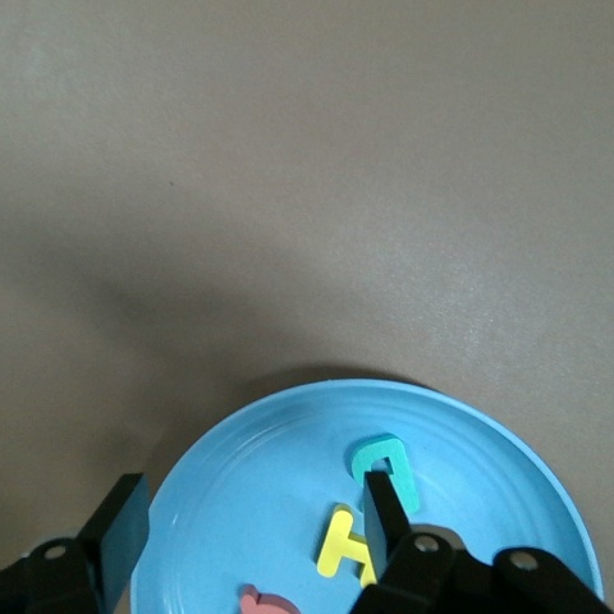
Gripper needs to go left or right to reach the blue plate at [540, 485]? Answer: right
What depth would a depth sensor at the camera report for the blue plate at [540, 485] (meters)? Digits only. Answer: 0.202
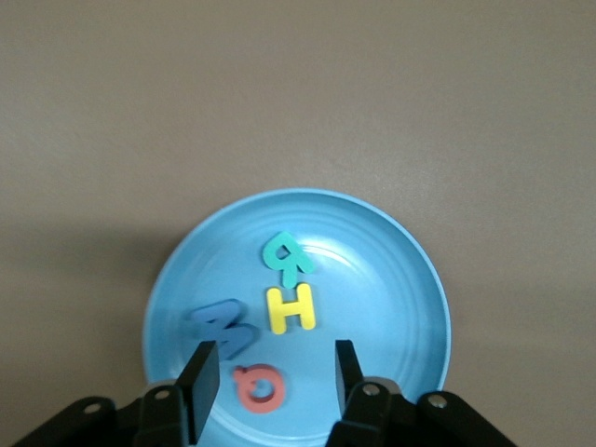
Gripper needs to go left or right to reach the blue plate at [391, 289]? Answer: right
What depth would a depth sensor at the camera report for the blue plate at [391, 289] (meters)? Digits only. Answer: 0.251
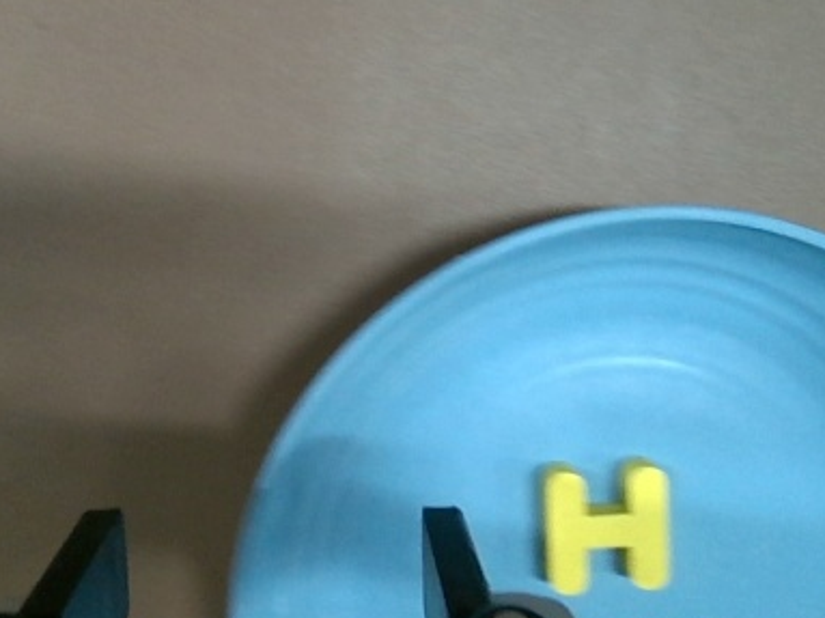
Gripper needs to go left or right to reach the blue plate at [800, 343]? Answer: right
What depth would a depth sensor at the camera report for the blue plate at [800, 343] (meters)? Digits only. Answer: 0.203
